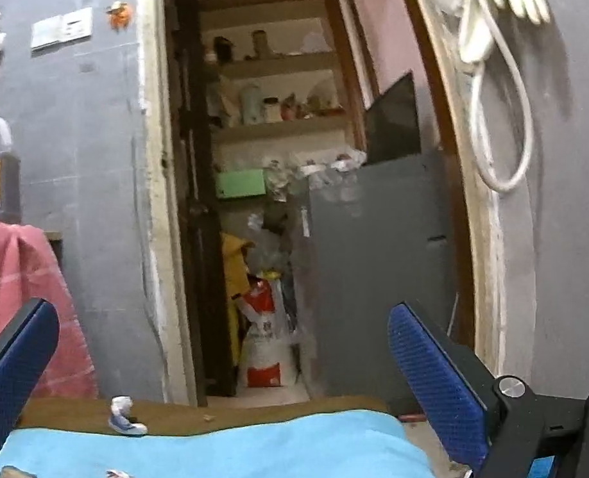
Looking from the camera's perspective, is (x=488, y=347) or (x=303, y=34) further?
(x=303, y=34)

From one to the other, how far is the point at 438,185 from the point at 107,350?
40.98 inches

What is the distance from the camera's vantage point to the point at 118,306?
0.756m

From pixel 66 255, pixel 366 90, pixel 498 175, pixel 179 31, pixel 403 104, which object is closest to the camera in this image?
pixel 66 255

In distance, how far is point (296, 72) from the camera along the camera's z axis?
2.108 meters

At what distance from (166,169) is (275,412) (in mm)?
588

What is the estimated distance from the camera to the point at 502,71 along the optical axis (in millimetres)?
770

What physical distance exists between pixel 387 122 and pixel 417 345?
4.767 ft

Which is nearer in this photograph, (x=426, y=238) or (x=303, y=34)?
(x=426, y=238)

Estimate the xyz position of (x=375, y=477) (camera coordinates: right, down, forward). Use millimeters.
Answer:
(61, 161, 228)

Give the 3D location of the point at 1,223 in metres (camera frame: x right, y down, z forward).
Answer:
(-0.480, -0.012, 0.523)

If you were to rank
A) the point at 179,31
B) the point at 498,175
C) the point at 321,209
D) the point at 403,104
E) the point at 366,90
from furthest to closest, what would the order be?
1. the point at 366,90
2. the point at 179,31
3. the point at 403,104
4. the point at 321,209
5. the point at 498,175

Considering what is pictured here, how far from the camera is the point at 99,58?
74.5cm

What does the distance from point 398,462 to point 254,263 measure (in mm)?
1571

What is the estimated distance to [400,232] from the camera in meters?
1.184

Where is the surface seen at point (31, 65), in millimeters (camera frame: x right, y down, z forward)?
(-624, -411, 728)

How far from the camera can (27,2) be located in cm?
72.0

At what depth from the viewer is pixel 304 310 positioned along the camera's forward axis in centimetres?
143.5

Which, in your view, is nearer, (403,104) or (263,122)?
(403,104)

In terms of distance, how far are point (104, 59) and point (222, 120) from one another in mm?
1289

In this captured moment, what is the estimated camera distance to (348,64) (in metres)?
2.007

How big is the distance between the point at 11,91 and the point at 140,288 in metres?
0.583

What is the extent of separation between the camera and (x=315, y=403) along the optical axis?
1.221ft
